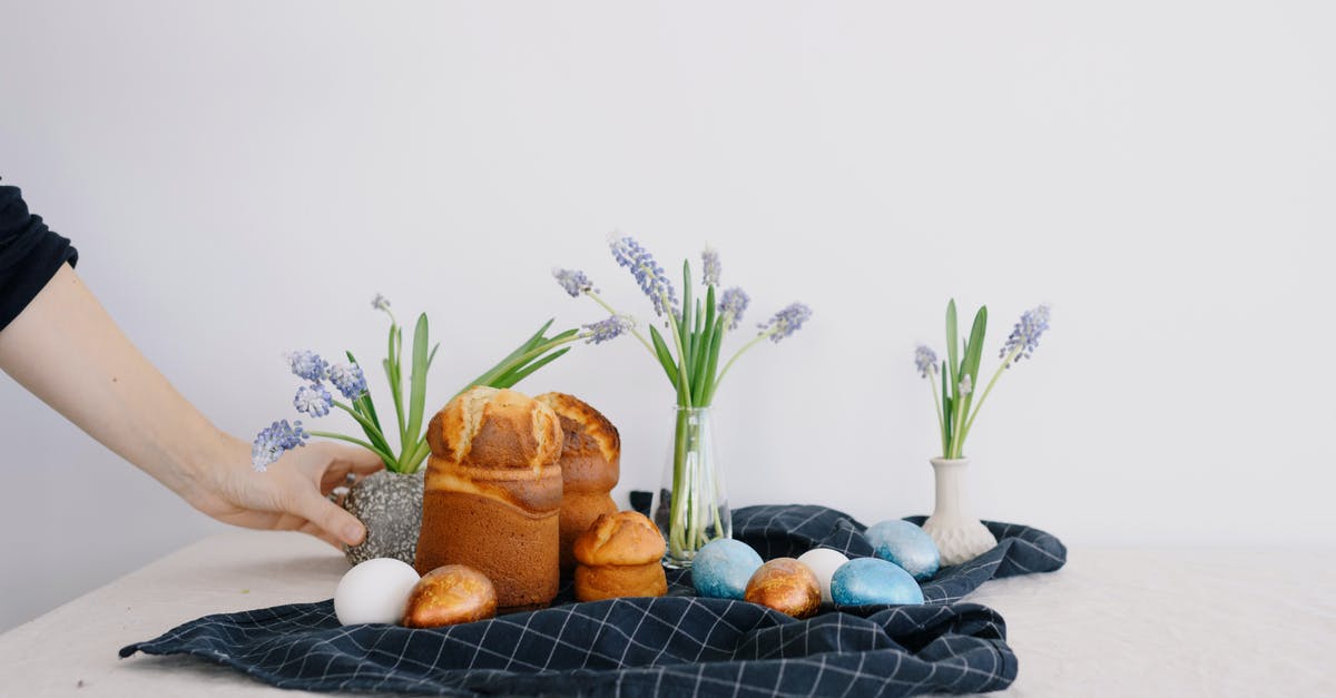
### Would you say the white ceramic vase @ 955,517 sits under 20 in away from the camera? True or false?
false

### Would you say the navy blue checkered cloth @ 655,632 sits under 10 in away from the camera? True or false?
false

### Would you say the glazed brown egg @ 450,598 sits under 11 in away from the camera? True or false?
false

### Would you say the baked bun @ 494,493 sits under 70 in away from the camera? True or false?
true

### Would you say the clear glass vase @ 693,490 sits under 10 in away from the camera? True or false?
false

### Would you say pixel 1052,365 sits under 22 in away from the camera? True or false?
false

